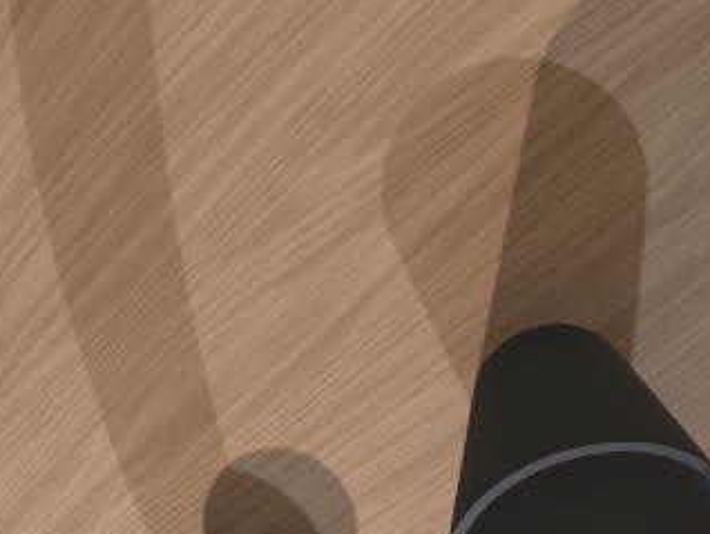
<question>Depth reading at the cup seen at 583,519 in metres? Tell me briefly.</question>
<answer>Depth: 0.249 meters.</answer>
<question>Depth to the spot at pixel 97,1, please. Answer in metres. Tell me briefly.</question>
<answer>I'd estimate 0.232 meters.</answer>
<question>In this picture, how far from the camera is the spot at pixel 635,287 in metres? Tell me briefly.</question>
<answer>0.253 meters.</answer>
